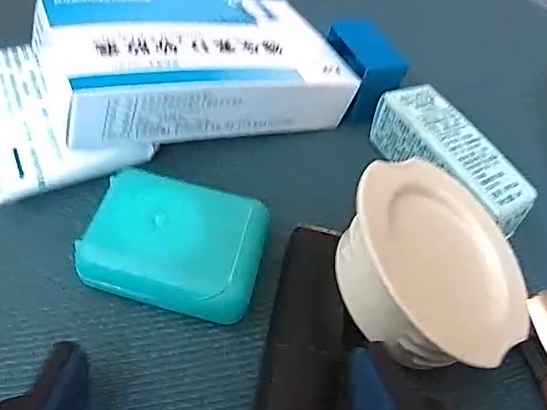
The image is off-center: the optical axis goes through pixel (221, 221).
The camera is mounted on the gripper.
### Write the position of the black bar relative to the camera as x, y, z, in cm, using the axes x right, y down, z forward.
(1.8, 3.7, 11.7)

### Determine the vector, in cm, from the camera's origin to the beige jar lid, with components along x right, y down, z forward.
(5.7, 1.1, 12.7)

